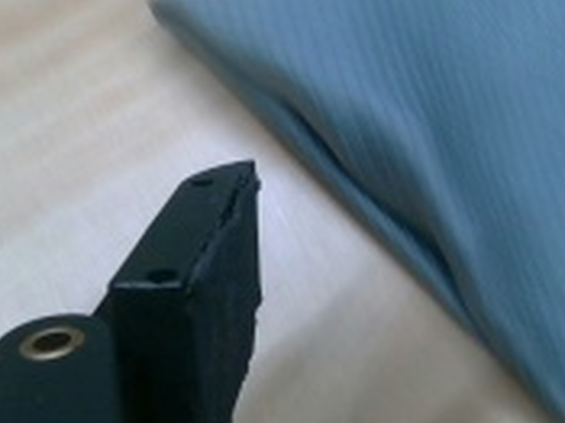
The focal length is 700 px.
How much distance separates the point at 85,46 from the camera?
0.155 m

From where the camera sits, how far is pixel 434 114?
14.0 cm

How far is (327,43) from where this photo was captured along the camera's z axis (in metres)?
0.147

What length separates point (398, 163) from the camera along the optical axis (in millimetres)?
133

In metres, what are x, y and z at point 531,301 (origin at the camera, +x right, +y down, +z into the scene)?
(0.045, 0.016, 0.122)

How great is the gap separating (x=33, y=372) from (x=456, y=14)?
122 mm

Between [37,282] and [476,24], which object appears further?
[476,24]

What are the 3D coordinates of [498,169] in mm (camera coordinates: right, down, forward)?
(43, -8, 134)

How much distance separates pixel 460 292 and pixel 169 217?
6.4 centimetres

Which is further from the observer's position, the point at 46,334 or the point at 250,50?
the point at 250,50

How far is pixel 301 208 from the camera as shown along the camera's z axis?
5.34 inches

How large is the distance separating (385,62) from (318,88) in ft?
0.055

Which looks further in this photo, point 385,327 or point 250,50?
point 250,50

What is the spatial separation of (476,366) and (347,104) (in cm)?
5.5

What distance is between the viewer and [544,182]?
131 millimetres

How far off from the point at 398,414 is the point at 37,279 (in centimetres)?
6.8

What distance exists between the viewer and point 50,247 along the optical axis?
0.436 feet

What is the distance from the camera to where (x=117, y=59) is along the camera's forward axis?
15.3 centimetres

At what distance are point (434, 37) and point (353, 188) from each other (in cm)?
4.0

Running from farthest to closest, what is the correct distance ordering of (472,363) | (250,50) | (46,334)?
(250,50)
(472,363)
(46,334)

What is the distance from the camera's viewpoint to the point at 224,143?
143mm

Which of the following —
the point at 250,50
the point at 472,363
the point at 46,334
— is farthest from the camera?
the point at 250,50

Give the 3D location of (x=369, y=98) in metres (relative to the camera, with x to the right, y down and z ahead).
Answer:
(0.018, -0.023, 0.139)
